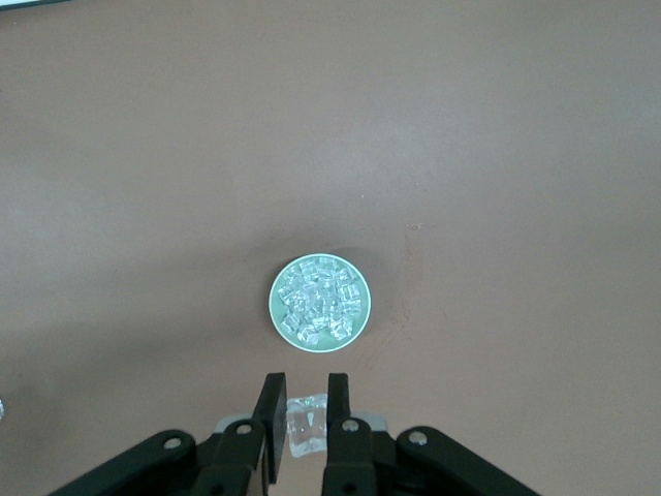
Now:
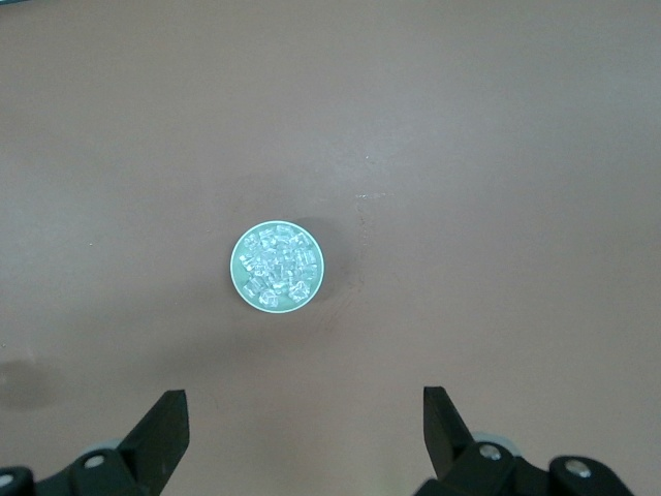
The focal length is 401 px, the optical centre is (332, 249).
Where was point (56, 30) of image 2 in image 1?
[82, 36]
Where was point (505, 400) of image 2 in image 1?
[553, 445]
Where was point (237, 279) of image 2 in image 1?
[274, 314]
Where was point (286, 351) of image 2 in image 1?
[322, 389]
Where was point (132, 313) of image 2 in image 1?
[157, 345]
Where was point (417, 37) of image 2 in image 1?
[478, 54]
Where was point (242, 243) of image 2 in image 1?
[282, 276]
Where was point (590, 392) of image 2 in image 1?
[645, 439]
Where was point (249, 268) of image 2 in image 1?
[288, 301]
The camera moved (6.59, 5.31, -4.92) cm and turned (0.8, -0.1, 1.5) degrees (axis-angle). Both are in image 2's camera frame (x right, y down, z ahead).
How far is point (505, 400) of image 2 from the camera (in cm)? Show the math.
Match in image 1: (553, 445)
Lens distortion: small
With the camera's turn undone = (553, 445) rotated by (-0.8, 0.1, -1.5) degrees = (561, 446)
Shift in x = 561 - 505 = 56 px
Pixels from centre = 561 - 332 = 229 px
Depth = (focal length * move right - pixels from centre * move ahead) / shift = (401 * 6.59 - 229 * (-4.92)) / 56 = (2642.59 - (-1126.68)) / 56 = 3769.27 / 56 = 67.3 cm
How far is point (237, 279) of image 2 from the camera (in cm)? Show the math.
Match in image 1: (274, 314)
Lens distortion: small
With the camera's turn undone = (274, 314) rotated by (-0.8, 0.1, -1.5) degrees = (276, 321)
Shift in y = 321 - 279 = 42 px
Pixels from centre = 321 - 249 = 72 px
Depth = (focal length * move down - pixels from centre * move ahead) / shift = (401 * 5.31 - 72 * (-4.92)) / 42 = (2129.31 - (-354.24)) / 42 = 2483.55 / 42 = 59.1 cm
